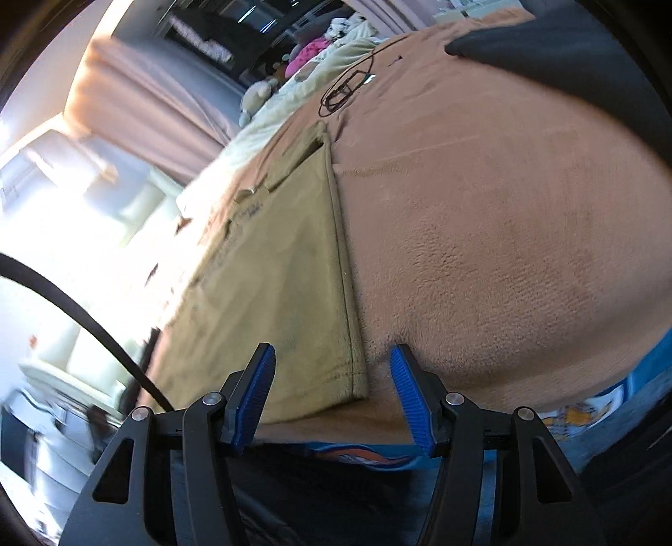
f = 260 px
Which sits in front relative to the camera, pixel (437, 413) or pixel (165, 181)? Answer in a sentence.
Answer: Pretty sure it's pixel (437, 413).
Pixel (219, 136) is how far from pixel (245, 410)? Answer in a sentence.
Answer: It comes to 186.8 centimetres.
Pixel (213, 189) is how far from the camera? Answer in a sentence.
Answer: That's 127.1 centimetres.
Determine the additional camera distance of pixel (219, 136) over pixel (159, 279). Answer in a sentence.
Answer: I'd say 36.4 centimetres.
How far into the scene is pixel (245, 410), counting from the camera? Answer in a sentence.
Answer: Its depth is about 7.7 centimetres.
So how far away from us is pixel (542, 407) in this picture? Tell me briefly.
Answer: Depth: 8.2 centimetres.
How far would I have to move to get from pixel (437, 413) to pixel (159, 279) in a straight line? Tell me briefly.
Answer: About 134.1 centimetres, straight-line.
